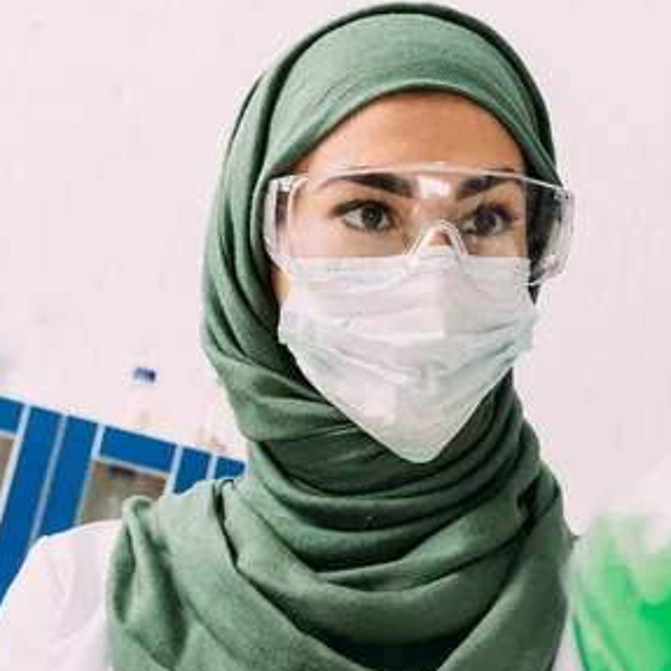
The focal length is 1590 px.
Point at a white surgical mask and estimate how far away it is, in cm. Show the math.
Location: (407, 340)
Endpoints: (281, 342), (531, 333)
Size in pixels = √((531 - 281)² + (342 - 333)²) = 250 px
Actual size ≈ 13.2 cm
Depth = focal length × actual size / size in pixels = 1590 × 13.2 / 250 = 84.0 cm
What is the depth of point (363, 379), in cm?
84.4
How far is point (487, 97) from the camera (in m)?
0.850
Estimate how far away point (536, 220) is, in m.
0.853
